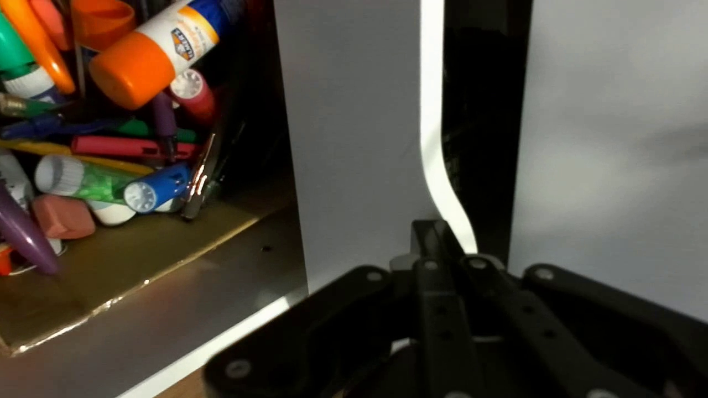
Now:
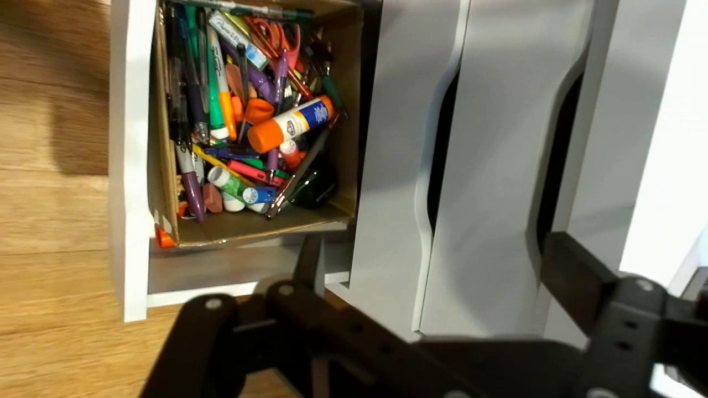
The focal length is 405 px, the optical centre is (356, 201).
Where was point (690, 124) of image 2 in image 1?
out of view
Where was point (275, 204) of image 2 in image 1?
[195, 191]
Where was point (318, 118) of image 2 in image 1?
[231, 15]
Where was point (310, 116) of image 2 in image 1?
[214, 14]
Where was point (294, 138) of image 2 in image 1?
[195, 64]
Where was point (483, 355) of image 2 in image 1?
on the gripper
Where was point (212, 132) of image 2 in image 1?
[12, 87]
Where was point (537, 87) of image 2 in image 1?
out of view
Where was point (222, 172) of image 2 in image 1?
[65, 166]
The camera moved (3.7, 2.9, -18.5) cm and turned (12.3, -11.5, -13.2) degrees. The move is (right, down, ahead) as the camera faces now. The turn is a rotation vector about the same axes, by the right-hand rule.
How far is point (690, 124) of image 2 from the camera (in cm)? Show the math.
In image 1: out of view, so can't triangulate
Depth by eye ≈ 23.7 cm
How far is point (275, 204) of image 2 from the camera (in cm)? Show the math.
In image 1: (195, 191)
Lens distortion: small
With the camera's turn undone = (195, 191) rotated by (-12.3, 11.5, 13.2) degrees = (278, 250)
Disparity in y = 250 − 204 = 46 px
Pixels from centre = 250 − 201 = 49 px
Depth = (focal length × move down − pixels from centre × move ahead) ÷ disparity = (405 × 2.9 − 49 × (-18.5)) ÷ 46 = (1174.5 − (-906.5)) ÷ 46 = 2081 ÷ 46 = 45.2 cm
